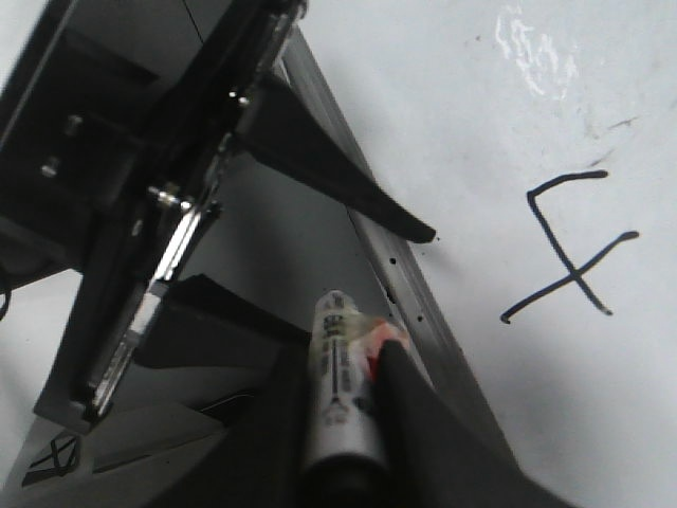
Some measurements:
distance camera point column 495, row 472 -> 6.7 centimetres
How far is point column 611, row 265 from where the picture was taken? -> 19.3 centimetres
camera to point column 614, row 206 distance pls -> 19.2 centimetres
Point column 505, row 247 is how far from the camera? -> 22.2 centimetres
